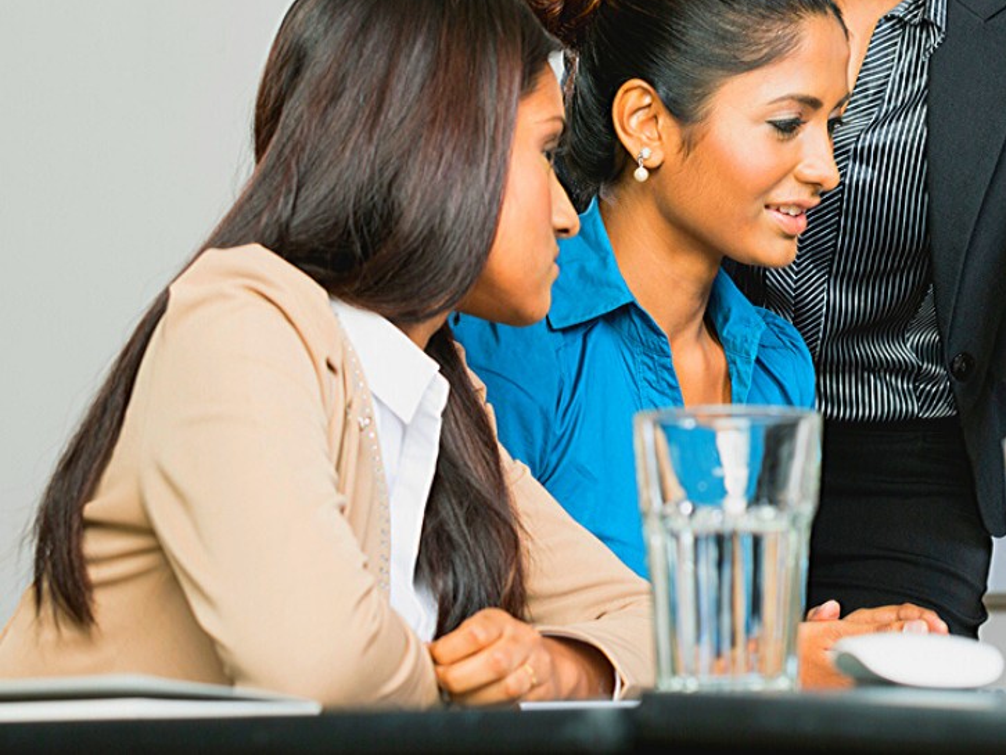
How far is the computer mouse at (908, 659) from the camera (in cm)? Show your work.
Opposite edges: (833, 652), (1004, 666)
Physical size: about 8.6 cm
Apparent size = sqrt((1004 - 833)^2 + (666 - 652)^2) = 172 px
Focal length: about 4160 px
Depth = focal length * physical size / apparent size = 4160 * 8.6 / 172 = 208.0 cm
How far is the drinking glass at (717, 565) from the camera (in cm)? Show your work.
Opposite edges: (727, 405), (727, 691)
Physical size: about 13.8 cm
Apparent size = 691 - 405 = 286 px
Depth = focal length * physical size / apparent size = 4160 * 13.8 / 286 = 200.7 cm
